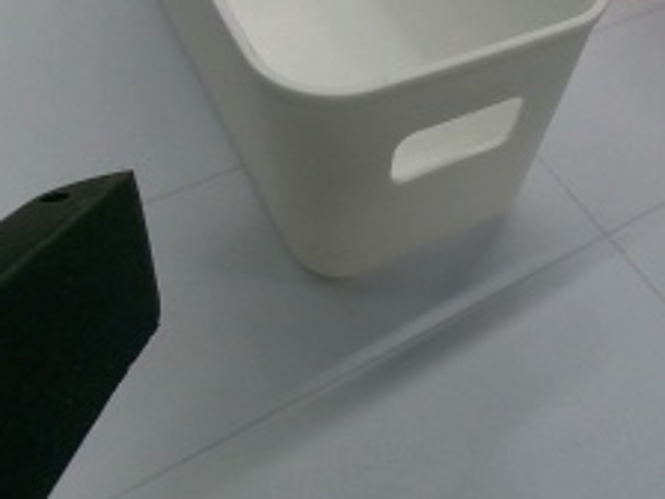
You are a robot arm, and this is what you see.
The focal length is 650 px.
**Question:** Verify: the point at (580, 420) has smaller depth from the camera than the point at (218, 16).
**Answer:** no

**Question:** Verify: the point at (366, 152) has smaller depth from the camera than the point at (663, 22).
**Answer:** yes

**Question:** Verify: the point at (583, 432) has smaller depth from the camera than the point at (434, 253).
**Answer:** yes

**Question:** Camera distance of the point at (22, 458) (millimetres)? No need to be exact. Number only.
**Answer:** 67

